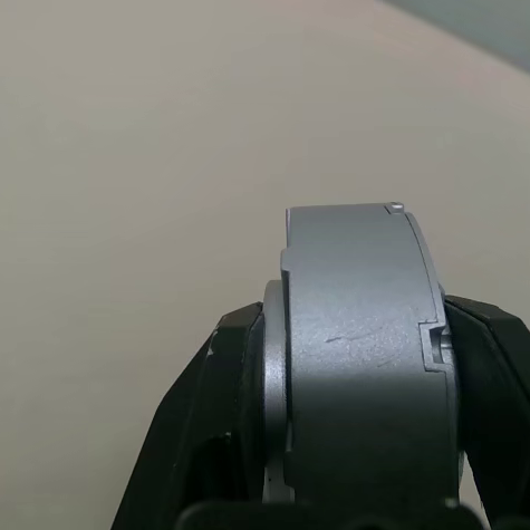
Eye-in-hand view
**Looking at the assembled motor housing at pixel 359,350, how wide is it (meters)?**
I'd put it at 0.03 m.

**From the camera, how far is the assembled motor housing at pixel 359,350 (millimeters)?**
Roughly 77 mm from the viewpoint.

